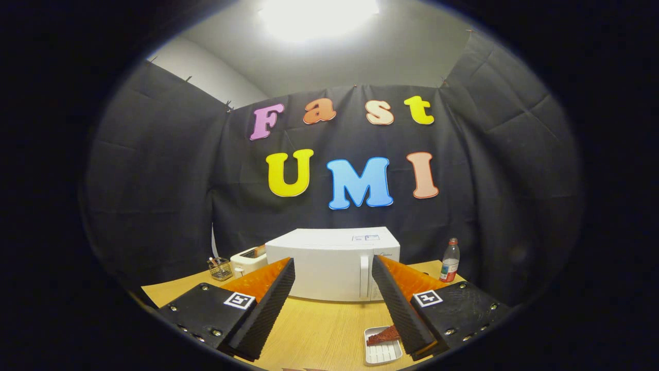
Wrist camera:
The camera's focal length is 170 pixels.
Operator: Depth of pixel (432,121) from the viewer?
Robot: Approximately 91.0 centimeters.
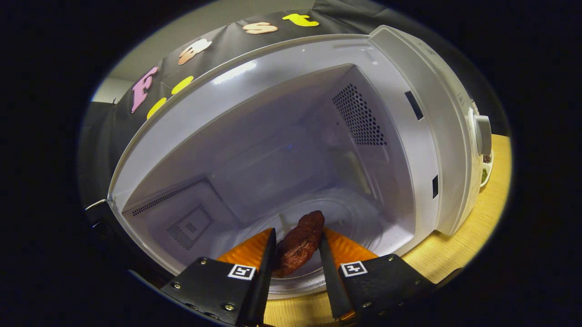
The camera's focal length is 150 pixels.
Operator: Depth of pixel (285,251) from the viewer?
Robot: Approximately 10.4 centimeters.
